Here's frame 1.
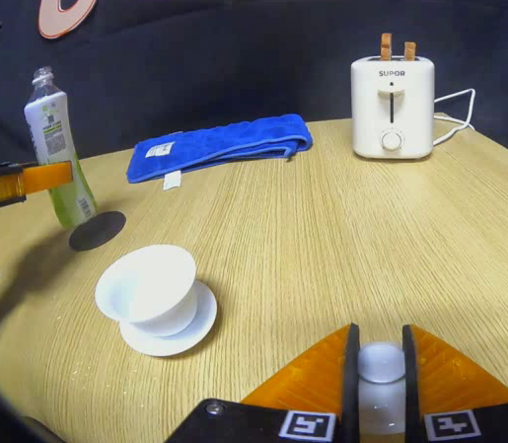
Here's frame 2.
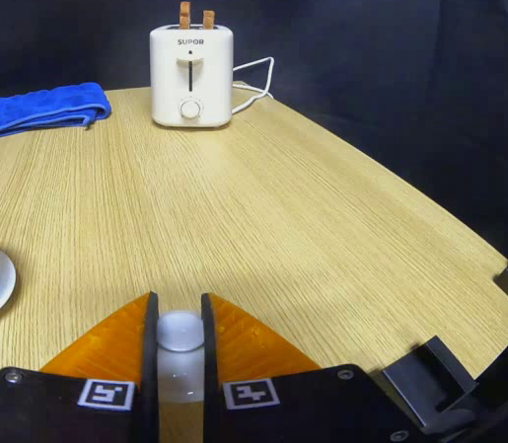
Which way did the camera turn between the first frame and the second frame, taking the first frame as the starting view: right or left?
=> right
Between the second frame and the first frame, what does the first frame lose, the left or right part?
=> right
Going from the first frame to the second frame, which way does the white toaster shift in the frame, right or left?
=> left
